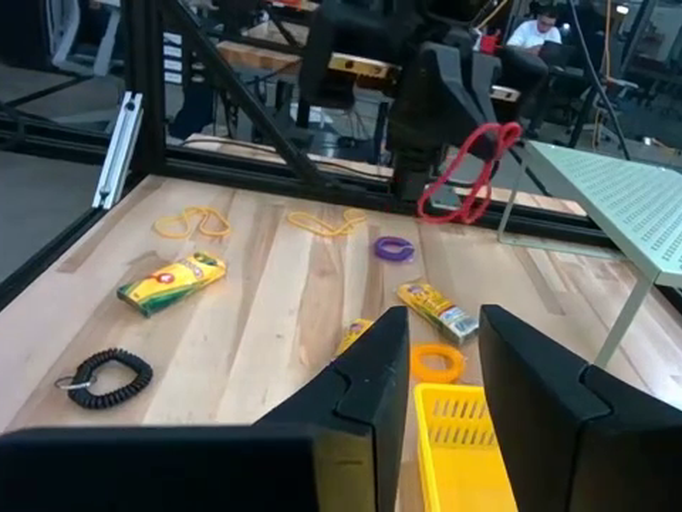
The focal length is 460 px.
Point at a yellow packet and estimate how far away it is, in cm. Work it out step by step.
Position in the image: (151, 293)
Endpoints: (130, 303), (222, 261)
Size in pixels = √((222 − 130)² + (303 − 261)²) = 101 px
True size ≈ 9.5 cm
Distance from the camera = focal length × true size / size in pixels = 460 × 9.5 / 101 = 43.3 cm
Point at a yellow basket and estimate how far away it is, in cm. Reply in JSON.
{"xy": [461, 462], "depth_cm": 34.0}
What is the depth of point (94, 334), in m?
0.368
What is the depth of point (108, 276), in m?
0.431
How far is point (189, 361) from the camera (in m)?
0.368
